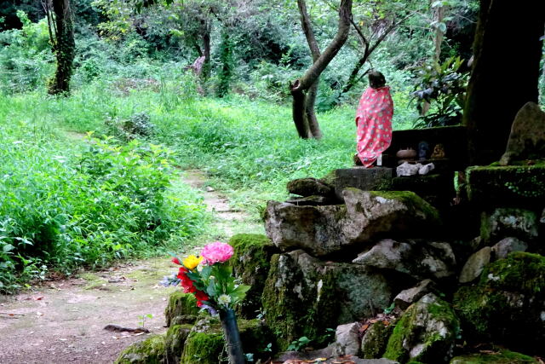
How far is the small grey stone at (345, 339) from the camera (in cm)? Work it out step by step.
Endpoints: (350, 323), (349, 356)
Real size ≈ 20.6 cm
Size in pixels = √((350 − 349)² + (356 − 323)²) = 33 px
Focal length ≈ 540 px
Distance = focal length × real size / size in pixels = 540 × 20.6 / 33 = 337.1 cm
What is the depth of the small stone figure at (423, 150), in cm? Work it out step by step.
Endpoints: (422, 140), (422, 161)
Real size ≈ 16.4 cm
Size in pixels = 161 − 140 = 21 px
Distance = focal length × real size / size in pixels = 540 × 16.4 / 21 = 421.7 cm
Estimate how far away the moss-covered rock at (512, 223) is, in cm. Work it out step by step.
Endpoints: (480, 227), (538, 223)
Real size ≈ 36.6 cm
Size in pixels = √((538 − 480)² + (227 − 223)²) = 58 px
Distance = focal length × real size / size in pixels = 540 × 36.6 / 58 = 340.8 cm
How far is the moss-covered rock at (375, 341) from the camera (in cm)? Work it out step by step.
Endpoints: (382, 320), (368, 358)
Real size ≈ 24.4 cm
Size in pixels = √((382 − 368)² + (358 − 320)²) = 40 px
Distance = focal length × real size / size in pixels = 540 × 24.4 / 40 = 329.4 cm
